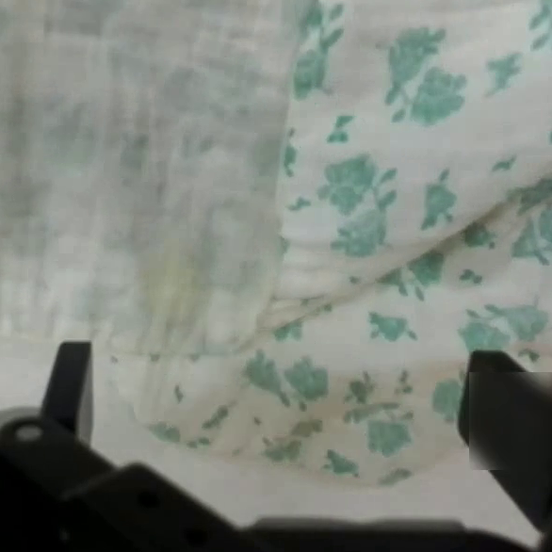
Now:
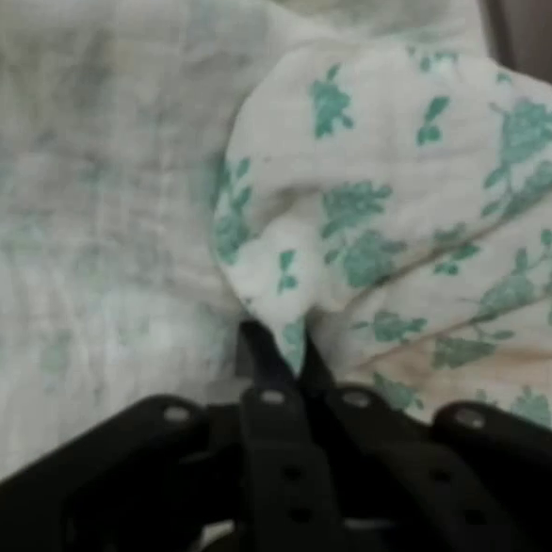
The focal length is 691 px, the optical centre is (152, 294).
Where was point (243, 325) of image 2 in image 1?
moved
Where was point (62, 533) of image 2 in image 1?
on the gripper
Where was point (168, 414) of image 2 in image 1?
on the gripper
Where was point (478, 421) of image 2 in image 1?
on the gripper
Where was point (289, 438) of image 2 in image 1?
on the gripper
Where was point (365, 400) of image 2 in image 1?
on the gripper
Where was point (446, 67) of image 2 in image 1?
out of view
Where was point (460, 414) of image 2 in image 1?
on the gripper
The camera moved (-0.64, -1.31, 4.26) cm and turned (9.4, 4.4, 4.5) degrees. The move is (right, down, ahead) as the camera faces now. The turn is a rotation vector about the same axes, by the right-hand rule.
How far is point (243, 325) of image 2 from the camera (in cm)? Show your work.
In image 1: it moved, so can't triangulate
Estimated depth ≈ 16.3 cm
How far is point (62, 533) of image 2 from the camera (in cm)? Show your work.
In image 1: it moves with the camera, so can't triangulate
Estimated depth ≈ 9.3 cm
